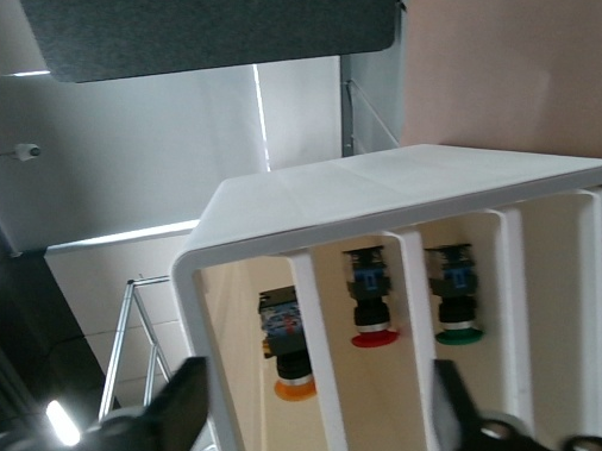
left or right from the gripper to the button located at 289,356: Left
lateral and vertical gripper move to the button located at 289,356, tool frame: 3.2 centimetres to the left and 5.2 centimetres down
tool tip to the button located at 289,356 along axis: 16.3 centimetres
